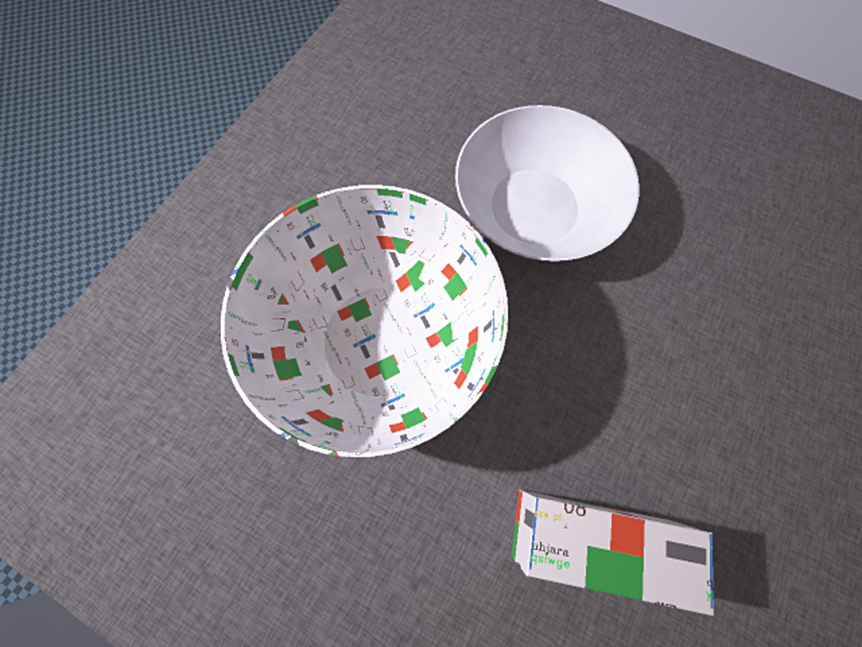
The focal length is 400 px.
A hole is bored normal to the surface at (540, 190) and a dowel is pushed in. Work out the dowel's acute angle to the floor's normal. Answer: 0 deg
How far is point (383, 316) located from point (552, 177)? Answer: 9.4 in
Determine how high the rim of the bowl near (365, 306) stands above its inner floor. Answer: 3.7 in
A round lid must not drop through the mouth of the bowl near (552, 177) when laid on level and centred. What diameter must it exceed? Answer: 6.7 in
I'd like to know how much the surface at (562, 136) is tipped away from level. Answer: 49 deg
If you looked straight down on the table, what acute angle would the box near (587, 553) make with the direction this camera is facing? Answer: 79 deg
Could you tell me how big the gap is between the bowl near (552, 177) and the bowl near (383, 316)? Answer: 1.2 in
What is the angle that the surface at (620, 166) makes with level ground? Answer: 59 deg
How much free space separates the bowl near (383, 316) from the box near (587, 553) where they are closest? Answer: 3.2 in
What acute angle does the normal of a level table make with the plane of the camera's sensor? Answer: 73 deg
